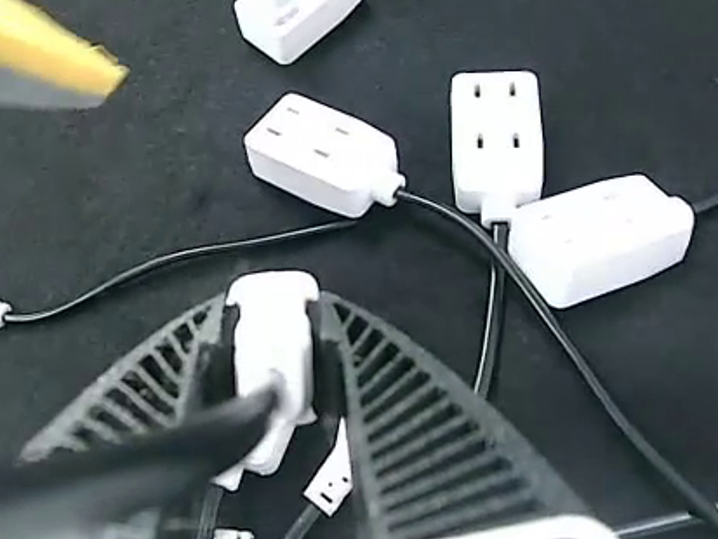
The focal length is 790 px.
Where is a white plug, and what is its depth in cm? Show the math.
Location: (595, 239)
Opposite edges: (518, 265), (689, 208)
Apparent span = √((689 − 518)² + (265 − 208)²) = 180 px
True span ≈ 5.3 cm
Distance from the camera = focal length × true span / apparent span = 790 × 5.3 / 180 = 23.3 cm
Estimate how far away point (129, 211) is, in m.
0.289
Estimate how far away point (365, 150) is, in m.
0.261
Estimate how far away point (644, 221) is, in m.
0.238
